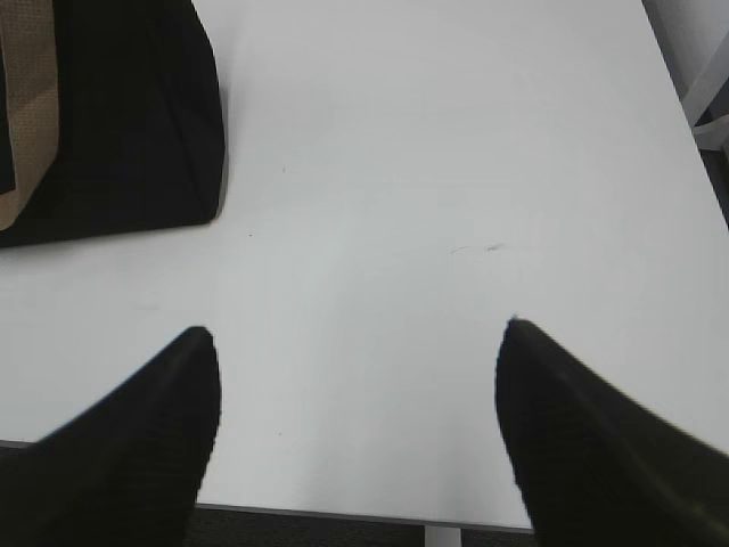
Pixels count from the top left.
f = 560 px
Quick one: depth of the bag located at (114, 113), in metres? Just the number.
0.328
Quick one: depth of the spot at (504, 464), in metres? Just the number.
0.318
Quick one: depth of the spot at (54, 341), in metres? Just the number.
0.354
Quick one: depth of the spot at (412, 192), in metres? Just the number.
0.424
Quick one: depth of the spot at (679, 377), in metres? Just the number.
0.348
